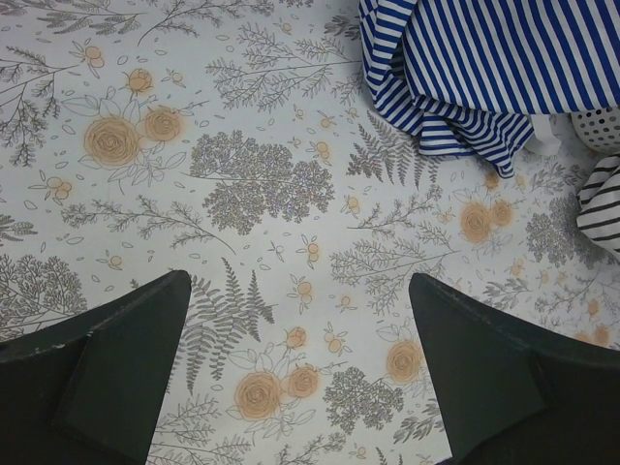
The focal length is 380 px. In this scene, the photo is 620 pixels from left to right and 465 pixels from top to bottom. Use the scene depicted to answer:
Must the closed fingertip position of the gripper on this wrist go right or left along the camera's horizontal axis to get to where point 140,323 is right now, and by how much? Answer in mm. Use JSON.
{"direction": "left", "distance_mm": 45}

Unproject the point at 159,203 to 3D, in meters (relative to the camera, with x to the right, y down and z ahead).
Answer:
(-0.115, -0.026, 0.303)

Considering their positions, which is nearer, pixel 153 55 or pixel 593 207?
pixel 153 55

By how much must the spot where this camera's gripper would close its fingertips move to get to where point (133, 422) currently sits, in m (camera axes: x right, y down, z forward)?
(-0.045, 0.033, -0.046)

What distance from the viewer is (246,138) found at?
33.3 centimetres

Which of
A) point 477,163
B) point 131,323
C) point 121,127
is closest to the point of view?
point 131,323

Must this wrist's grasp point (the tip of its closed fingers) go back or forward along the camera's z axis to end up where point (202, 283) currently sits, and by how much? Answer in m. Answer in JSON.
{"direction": "forward", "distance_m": 0.161}

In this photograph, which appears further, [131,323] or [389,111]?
[389,111]

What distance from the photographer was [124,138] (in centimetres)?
29.8

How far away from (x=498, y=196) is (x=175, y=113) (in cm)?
35.4

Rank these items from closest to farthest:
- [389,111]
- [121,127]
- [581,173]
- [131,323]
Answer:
1. [131,323]
2. [121,127]
3. [389,111]
4. [581,173]

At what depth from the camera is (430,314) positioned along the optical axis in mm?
128

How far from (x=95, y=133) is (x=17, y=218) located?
0.083 m

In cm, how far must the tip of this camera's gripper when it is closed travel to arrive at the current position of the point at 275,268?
18.5

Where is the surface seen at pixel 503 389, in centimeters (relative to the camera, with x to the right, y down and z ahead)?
(4.4, 3.4, 8.2)

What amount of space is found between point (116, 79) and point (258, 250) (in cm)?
17.8

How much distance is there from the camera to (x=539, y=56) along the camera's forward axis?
31.5 centimetres

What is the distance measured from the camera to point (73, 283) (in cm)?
27.8

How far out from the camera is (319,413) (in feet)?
1.106

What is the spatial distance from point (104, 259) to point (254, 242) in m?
0.117

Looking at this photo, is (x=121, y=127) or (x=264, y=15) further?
(x=264, y=15)

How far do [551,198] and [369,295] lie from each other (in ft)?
0.926

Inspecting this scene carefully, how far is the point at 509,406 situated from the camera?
8.0cm

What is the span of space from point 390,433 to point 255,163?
0.931ft

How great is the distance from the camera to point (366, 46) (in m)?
0.361

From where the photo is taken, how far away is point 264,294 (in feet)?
1.077

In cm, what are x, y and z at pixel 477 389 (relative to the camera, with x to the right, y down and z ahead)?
(4.4, 3.9, 9.4)
